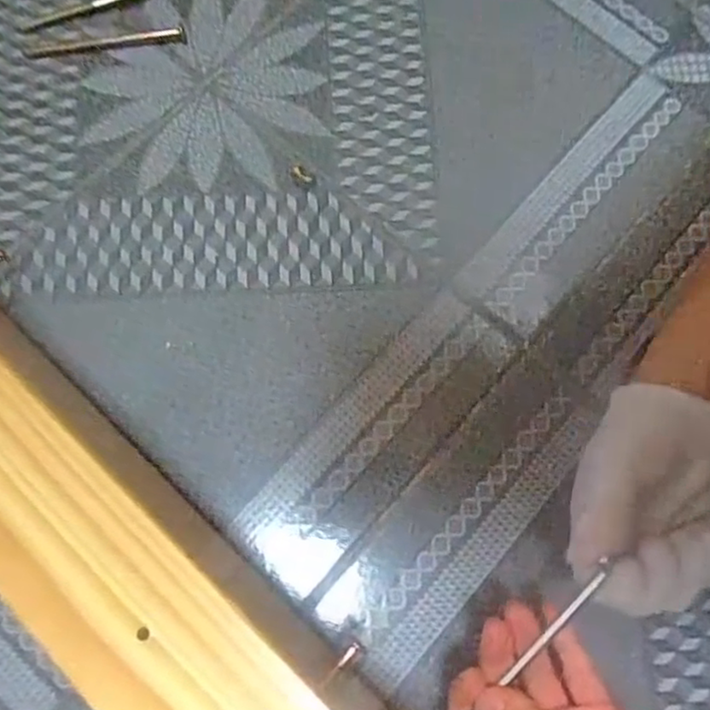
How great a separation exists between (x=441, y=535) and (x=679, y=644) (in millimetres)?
157

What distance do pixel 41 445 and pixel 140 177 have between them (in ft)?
0.776

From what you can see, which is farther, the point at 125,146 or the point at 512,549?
the point at 125,146

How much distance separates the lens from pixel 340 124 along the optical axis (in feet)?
1.607

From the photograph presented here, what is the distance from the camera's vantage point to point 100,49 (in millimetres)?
494

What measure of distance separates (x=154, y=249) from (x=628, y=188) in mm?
335

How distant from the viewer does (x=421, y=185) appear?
0.481 meters

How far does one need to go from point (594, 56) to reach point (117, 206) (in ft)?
1.205

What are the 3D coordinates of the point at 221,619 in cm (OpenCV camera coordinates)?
(-5.6, 11.0, 28.3)

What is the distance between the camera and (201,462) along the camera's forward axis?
1.406ft

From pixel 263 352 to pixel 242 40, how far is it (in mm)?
242

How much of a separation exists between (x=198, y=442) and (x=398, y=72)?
30.3 cm

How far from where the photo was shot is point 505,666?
13.37 inches

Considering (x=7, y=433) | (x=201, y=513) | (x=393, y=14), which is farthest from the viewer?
(x=393, y=14)

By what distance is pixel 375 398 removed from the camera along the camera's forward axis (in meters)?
0.443

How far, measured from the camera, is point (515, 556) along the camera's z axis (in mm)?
417

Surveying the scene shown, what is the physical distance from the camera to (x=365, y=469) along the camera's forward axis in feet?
1.416

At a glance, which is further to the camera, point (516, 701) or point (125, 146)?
point (125, 146)

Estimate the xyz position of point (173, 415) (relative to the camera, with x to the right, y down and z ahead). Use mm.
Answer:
(-117, 39, 436)

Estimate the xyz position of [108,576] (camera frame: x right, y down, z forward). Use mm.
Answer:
(-105, 94, 289)

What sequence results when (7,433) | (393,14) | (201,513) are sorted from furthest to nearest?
(393,14), (201,513), (7,433)

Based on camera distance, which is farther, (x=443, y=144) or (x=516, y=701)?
(x=443, y=144)

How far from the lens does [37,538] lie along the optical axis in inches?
11.55
